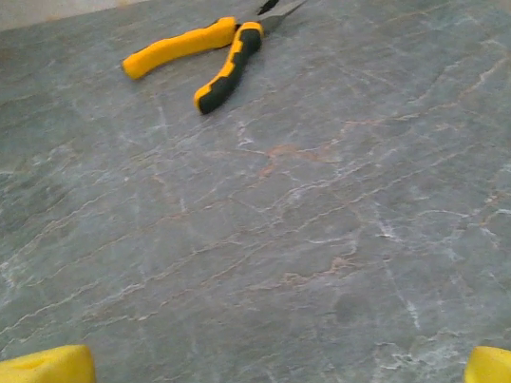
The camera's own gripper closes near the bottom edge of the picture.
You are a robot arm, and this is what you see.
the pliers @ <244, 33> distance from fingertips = 25.0 centimeters.
